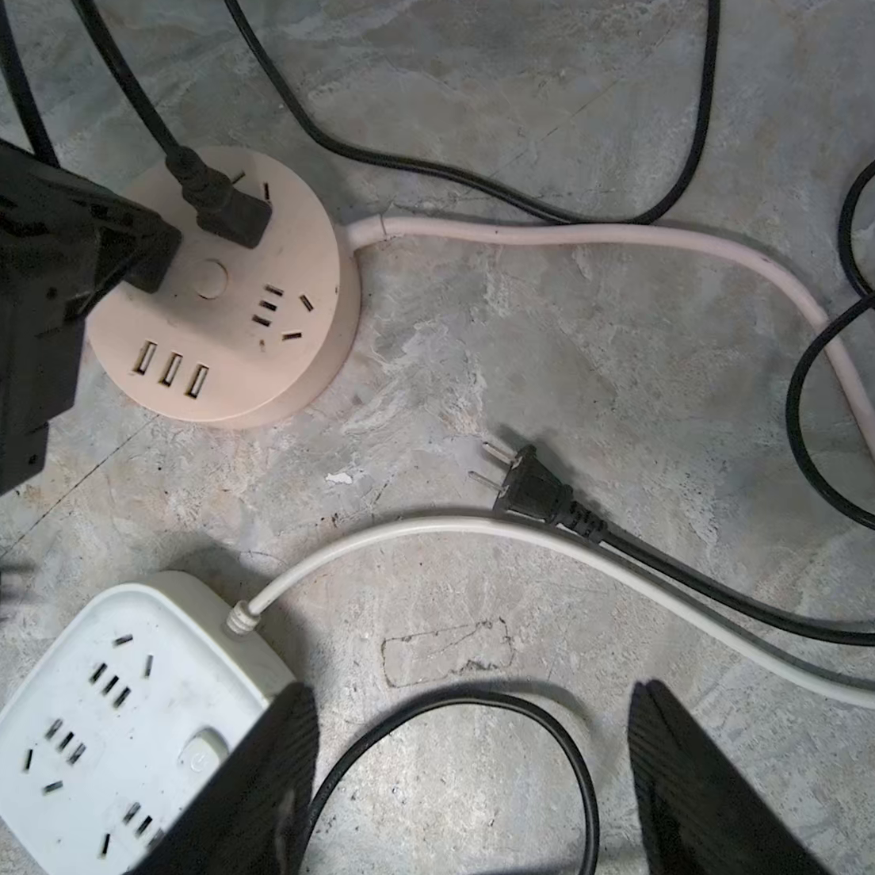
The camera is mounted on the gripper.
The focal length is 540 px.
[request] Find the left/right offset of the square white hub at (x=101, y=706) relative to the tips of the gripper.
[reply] Should be 13.7 cm to the left.
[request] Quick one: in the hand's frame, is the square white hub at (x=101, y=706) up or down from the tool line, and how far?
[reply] You'd move 9.5 cm down.
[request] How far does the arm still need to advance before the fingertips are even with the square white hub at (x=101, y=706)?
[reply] 7.0 cm from the fingertips.
